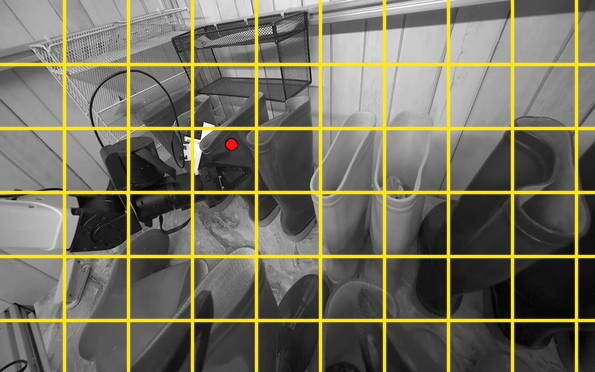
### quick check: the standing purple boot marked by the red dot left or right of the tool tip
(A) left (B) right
A

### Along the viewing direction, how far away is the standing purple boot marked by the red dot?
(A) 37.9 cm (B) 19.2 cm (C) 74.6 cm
A

